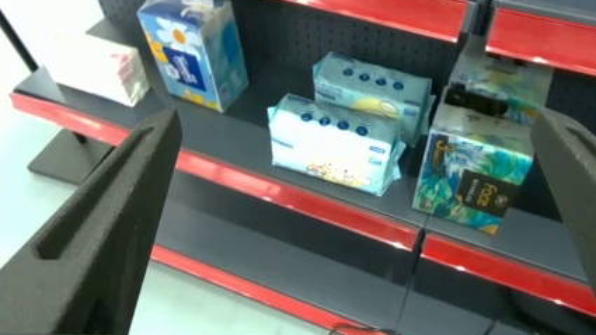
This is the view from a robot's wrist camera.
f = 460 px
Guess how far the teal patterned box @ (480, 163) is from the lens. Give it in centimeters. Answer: 57.9 cm.
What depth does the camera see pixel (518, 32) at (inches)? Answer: 15.2 in.
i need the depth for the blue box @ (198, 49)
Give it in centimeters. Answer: 75.8 cm.
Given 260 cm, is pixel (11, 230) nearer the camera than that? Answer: Yes.
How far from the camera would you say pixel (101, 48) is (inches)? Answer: 33.4 in.
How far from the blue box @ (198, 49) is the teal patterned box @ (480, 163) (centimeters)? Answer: 47.6 cm.
